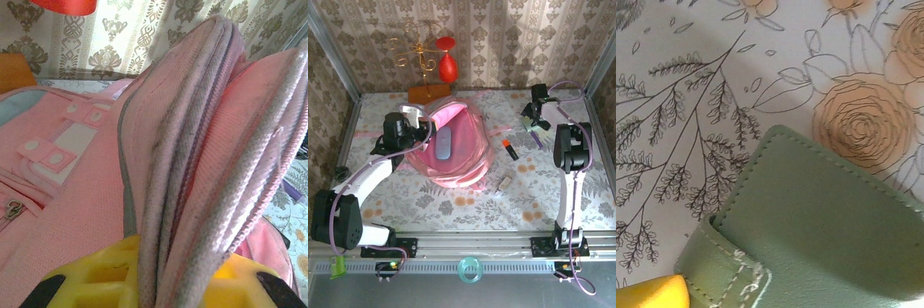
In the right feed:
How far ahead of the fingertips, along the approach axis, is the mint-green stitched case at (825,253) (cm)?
around 0.5 centimetres
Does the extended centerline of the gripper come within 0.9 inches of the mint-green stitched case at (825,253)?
yes
